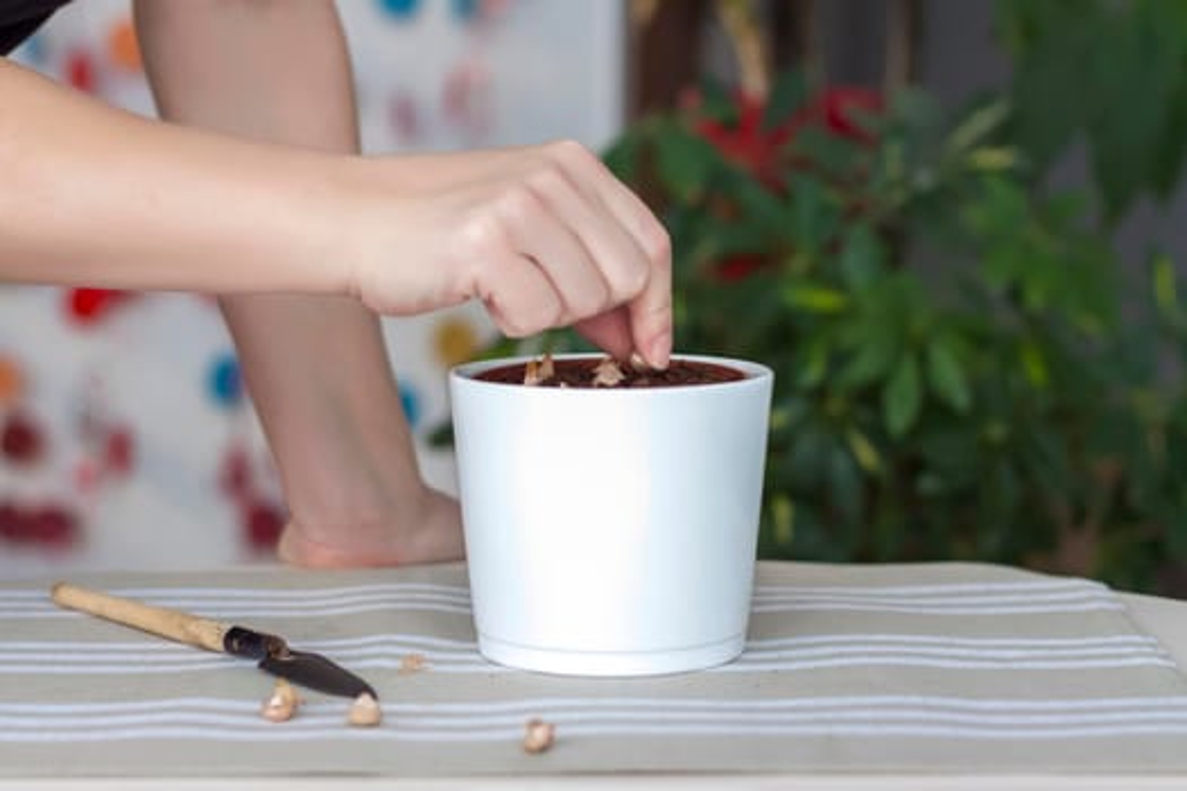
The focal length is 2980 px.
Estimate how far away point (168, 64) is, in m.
1.687
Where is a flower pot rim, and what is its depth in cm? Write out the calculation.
Pixel: (604, 392)
Edge pixels: (451, 376), (774, 376)
Span in pixels = 774 - 451 = 323 px
Real span ≈ 15.3 cm
Depth = focal length * real span / span in pixels = 2980 * 15.3 / 323 = 141.2 cm
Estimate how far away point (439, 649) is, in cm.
139.0
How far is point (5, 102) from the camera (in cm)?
131.4
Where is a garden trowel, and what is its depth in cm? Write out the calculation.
Pixel: (218, 640)
Edge pixels: (53, 588), (378, 697)
Span in pixels = sqrt((378 - 53)^2 + (697 - 588)^2) = 343 px
Real span ≈ 15.8 cm
Depth = focal length * real span / span in pixels = 2980 * 15.8 / 343 = 137.3 cm
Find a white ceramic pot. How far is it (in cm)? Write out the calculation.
Pixel: (611, 518)
Edge pixels: (466, 527), (758, 509)
Span in pixels = sqrt((758 - 466)^2 + (527 - 509)^2) = 293 px
Real span ≈ 13.3 cm
Depth = focal length * real span / span in pixels = 2980 * 13.3 / 293 = 135.3 cm
